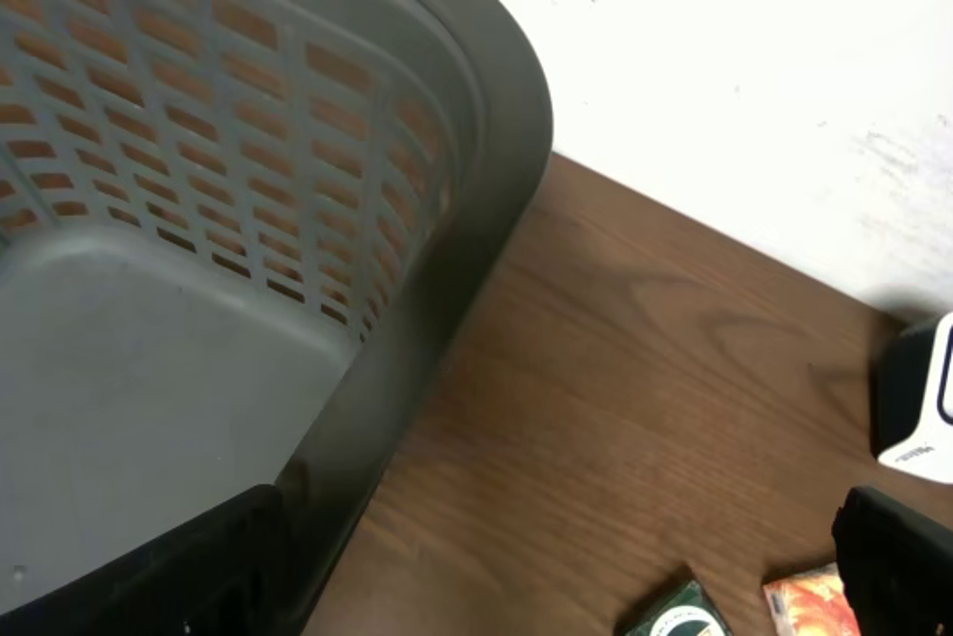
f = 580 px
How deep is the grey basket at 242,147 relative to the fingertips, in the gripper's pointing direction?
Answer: 191 millimetres
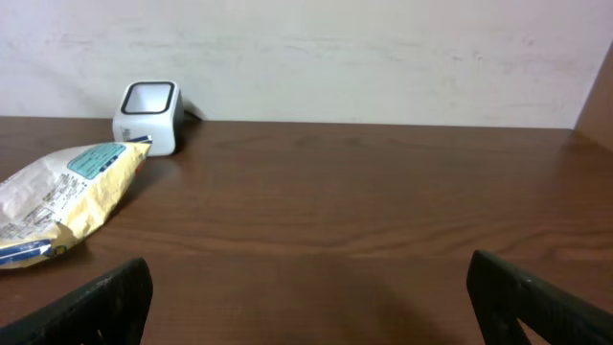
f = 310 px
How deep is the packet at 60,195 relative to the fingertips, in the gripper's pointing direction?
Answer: 208 millimetres
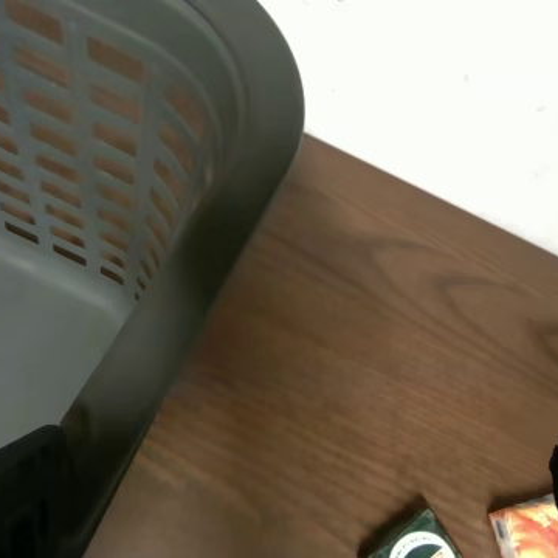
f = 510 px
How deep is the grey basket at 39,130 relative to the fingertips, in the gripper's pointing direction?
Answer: 188 millimetres
